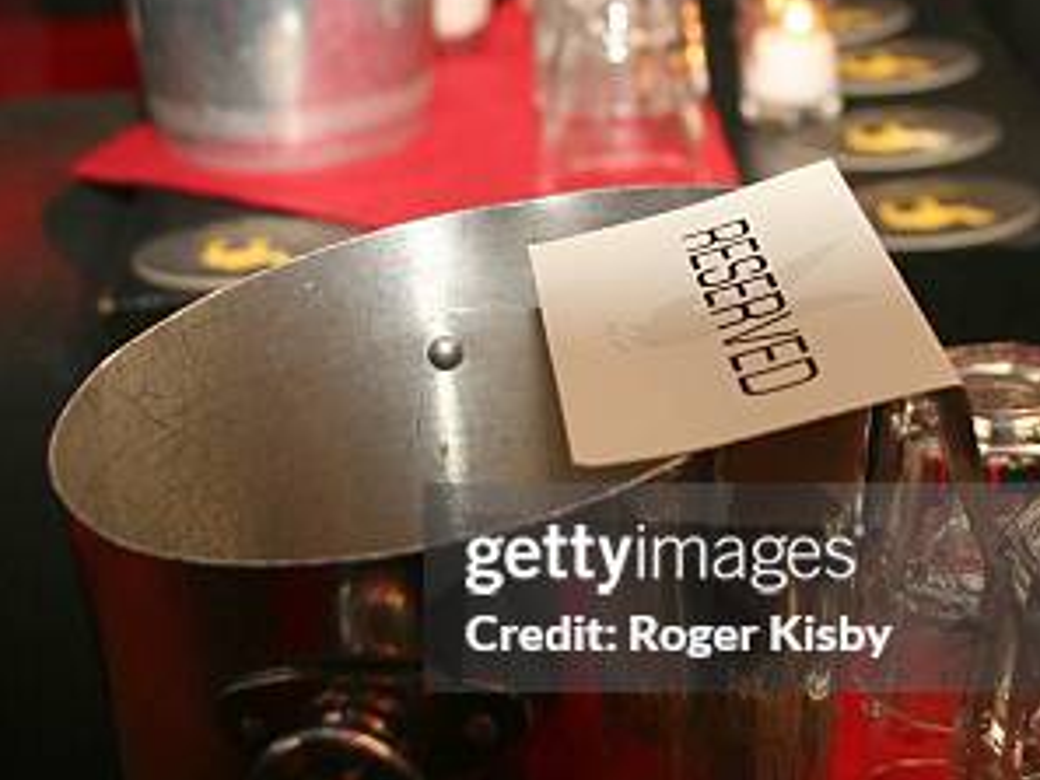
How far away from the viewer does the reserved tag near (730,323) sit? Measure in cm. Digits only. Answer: 93.4
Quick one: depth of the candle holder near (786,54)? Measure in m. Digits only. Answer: 1.673
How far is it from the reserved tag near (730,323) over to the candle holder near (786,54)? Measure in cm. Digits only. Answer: 74.5
